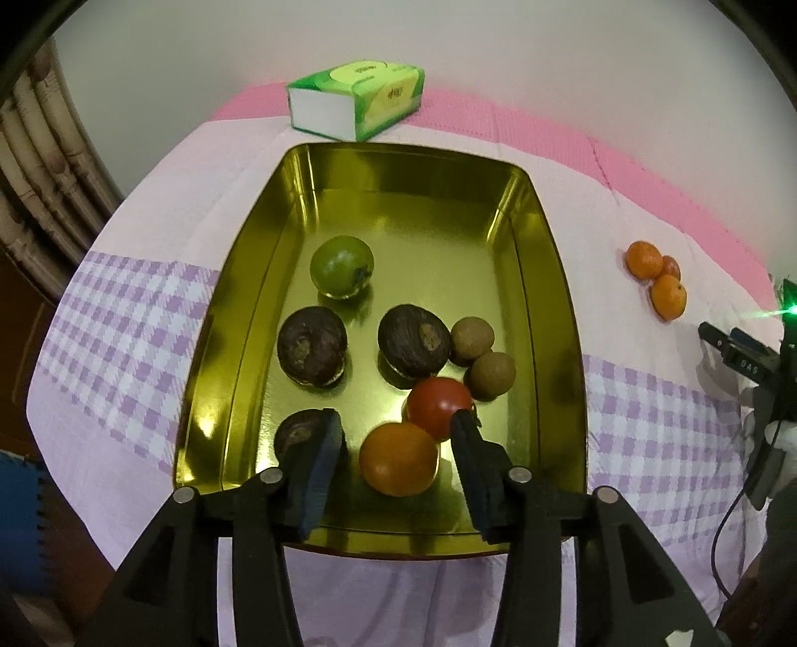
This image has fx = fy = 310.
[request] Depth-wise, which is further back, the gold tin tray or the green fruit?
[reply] The gold tin tray.
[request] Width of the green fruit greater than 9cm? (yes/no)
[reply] No.
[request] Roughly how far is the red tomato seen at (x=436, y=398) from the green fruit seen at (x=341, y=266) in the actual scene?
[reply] Around 8.3cm.
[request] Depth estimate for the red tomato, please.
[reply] Around 13.7cm.
